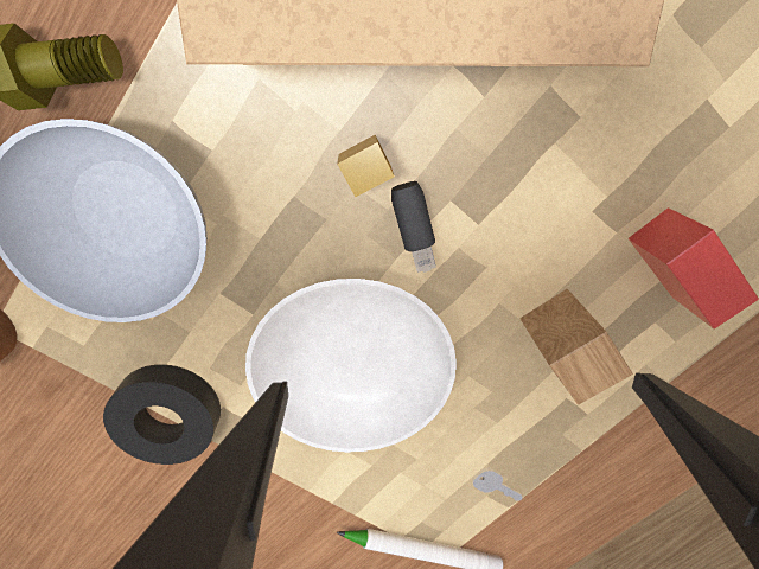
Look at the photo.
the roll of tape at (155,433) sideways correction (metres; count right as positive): -0.167
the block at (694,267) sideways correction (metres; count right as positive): +0.153
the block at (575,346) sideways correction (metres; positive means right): +0.092
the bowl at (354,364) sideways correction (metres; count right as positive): -0.032
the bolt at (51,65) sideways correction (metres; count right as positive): -0.162
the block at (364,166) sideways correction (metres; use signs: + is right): -0.023
